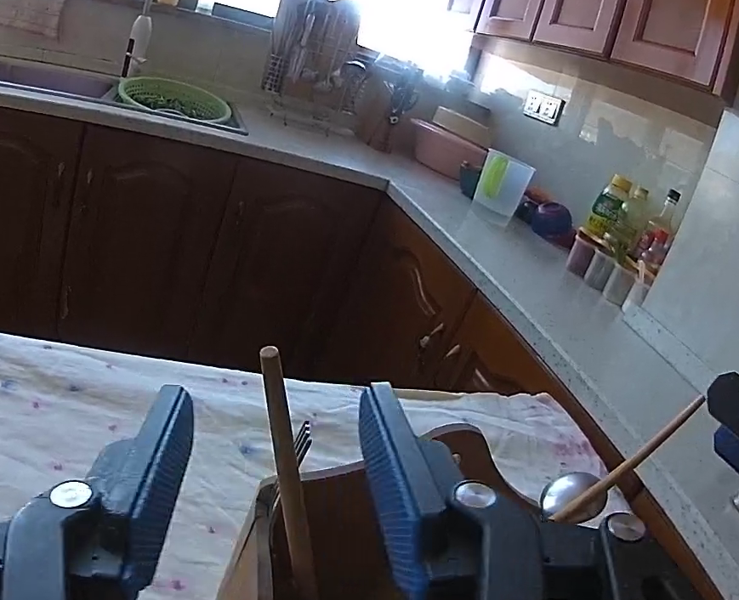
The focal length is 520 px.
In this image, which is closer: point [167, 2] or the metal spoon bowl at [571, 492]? the metal spoon bowl at [571, 492]
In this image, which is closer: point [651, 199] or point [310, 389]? point [310, 389]
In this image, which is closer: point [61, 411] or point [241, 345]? point [61, 411]
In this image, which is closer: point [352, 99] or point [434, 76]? point [352, 99]
